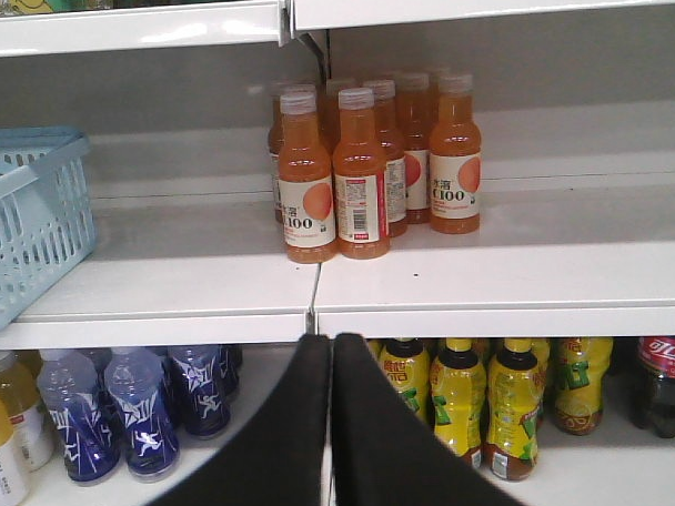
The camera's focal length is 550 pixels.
Question: What is the distance between the camera and the dark cola bottle at x=661, y=381 (m)? Reply in plain English.
Answer: It's 0.726 m away.

Question: From the camera's point of view, is the spot at x=238, y=226 more than 1 m away?
Answer: No

Question: Let me know the depth of the spot at x=303, y=228. Give it in m. Reply in plain English.
Answer: About 0.643 m from the camera.

Question: Guess how far the spot at x=434, y=429 is from the lens. Give it in m. Reply in plain English.
Answer: Roughly 0.736 m.

Question: How far is the spot at x=26, y=311 from me, looking through this camera (m)? Reply in plain English.
Answer: Roughly 0.594 m.

Question: How far away from the viewer does the spot at x=305, y=394 sit (m)? Reply in plain English.
Answer: Maybe 0.090 m.

